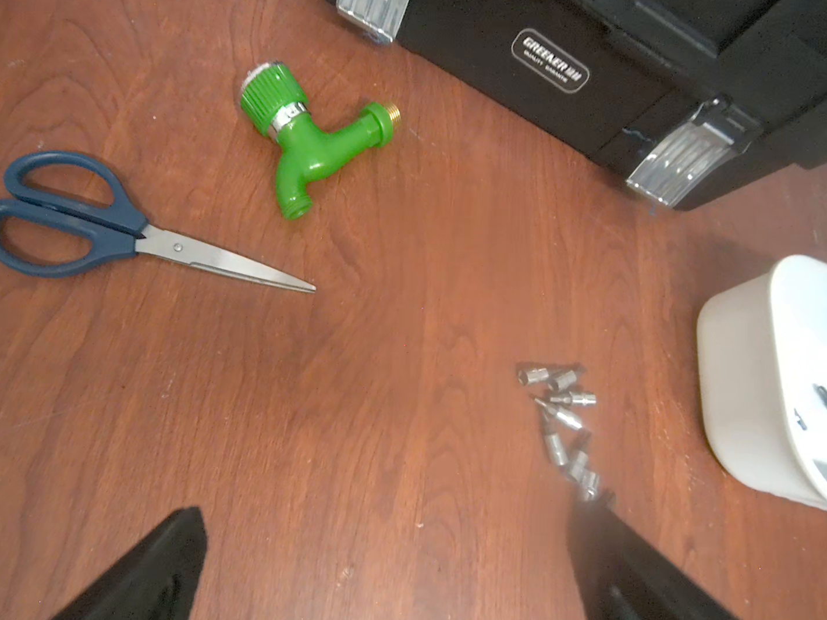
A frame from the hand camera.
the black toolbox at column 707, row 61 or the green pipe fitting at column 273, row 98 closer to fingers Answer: The green pipe fitting
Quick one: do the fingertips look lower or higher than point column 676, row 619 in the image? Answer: Higher
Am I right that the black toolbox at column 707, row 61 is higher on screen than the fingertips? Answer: Yes
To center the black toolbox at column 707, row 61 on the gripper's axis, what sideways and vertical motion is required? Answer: 19.6 cm right / 10.1 cm up
